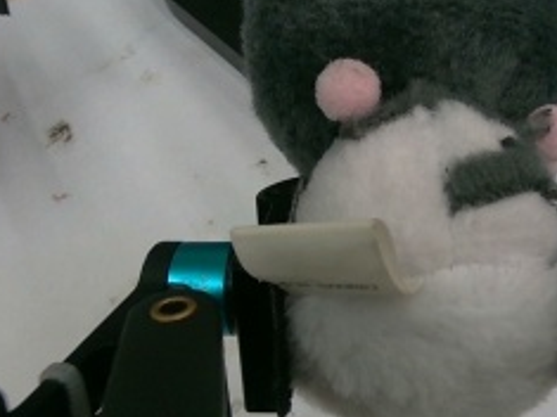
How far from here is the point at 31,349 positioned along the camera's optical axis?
0.313m

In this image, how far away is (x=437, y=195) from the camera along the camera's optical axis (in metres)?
0.063

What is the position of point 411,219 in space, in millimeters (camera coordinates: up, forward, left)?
(-1, 63, -17)

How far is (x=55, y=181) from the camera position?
0.371m

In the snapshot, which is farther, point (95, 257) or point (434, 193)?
point (95, 257)

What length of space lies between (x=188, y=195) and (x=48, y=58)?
195 millimetres

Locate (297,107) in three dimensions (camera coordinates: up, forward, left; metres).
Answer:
(0.014, 0.074, -0.003)

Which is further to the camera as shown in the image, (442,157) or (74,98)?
(74,98)

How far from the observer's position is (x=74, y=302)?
12.61 inches

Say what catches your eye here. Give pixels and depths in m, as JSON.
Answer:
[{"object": "grey-and-white plush toy", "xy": [425, 152], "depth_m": 0.064}]

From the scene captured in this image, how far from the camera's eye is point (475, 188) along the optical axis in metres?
0.064

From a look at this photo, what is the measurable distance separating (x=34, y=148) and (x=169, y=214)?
128 mm

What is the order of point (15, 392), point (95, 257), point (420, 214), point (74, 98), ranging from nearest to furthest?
point (420, 214) < point (15, 392) < point (95, 257) < point (74, 98)

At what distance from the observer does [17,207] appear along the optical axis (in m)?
0.368

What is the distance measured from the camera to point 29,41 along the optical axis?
45.2cm

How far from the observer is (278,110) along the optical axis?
0.252 ft

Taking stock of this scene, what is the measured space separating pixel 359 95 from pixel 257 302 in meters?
0.036

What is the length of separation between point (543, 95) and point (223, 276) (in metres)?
0.056
